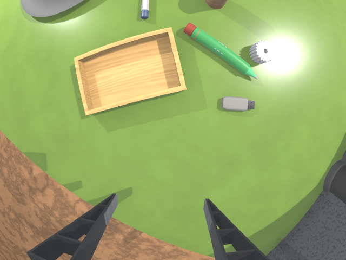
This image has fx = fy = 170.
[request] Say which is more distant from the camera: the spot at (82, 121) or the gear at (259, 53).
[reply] the spot at (82, 121)
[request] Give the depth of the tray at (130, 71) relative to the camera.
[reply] 8.7 inches
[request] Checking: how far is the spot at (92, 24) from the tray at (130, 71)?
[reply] 4.1 inches
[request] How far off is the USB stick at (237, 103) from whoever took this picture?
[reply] 8.8 inches
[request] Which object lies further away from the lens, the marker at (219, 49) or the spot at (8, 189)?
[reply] the spot at (8, 189)
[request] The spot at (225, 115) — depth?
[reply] 9.3 inches
